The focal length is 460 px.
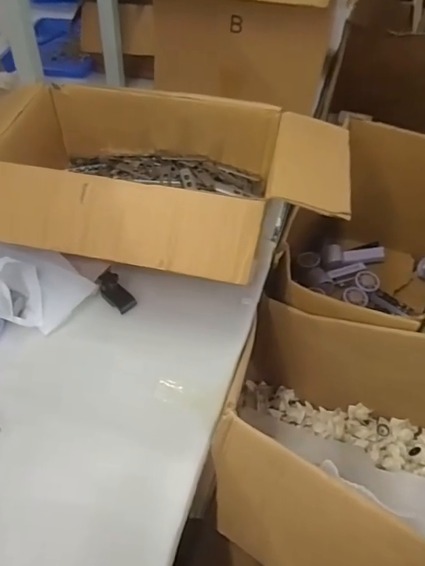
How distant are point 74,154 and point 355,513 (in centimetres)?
70.1

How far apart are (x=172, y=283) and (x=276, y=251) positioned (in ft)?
0.645

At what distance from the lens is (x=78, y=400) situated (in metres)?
0.573

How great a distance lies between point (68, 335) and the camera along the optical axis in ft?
2.067

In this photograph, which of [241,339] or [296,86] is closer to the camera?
[241,339]

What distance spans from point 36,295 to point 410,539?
1.725 ft

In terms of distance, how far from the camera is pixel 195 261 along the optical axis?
1.847 feet

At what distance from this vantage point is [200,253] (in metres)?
0.564

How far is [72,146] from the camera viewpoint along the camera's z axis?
31.79 inches

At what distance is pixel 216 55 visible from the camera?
97.0 centimetres

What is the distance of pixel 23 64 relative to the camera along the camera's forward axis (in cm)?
71.0

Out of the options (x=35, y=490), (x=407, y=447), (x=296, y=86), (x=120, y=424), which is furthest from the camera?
(x=296, y=86)

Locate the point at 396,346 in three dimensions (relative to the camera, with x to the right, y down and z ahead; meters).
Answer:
(0.319, 0.112, 0.822)

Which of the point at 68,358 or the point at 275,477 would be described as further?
the point at 68,358

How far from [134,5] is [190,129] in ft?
1.617

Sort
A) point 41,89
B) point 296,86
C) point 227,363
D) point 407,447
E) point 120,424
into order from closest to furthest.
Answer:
1. point 120,424
2. point 227,363
3. point 41,89
4. point 407,447
5. point 296,86

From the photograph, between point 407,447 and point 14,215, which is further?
point 407,447

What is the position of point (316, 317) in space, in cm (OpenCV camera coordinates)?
(16.5, 5.5, 74.2)

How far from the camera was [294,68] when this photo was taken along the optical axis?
95.4 cm

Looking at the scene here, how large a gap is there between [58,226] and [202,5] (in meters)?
0.560

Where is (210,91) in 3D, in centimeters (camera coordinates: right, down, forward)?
(-0.6, -43.1, 104.0)

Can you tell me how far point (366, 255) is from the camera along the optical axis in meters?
1.179

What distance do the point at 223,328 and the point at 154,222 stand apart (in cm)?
19.7
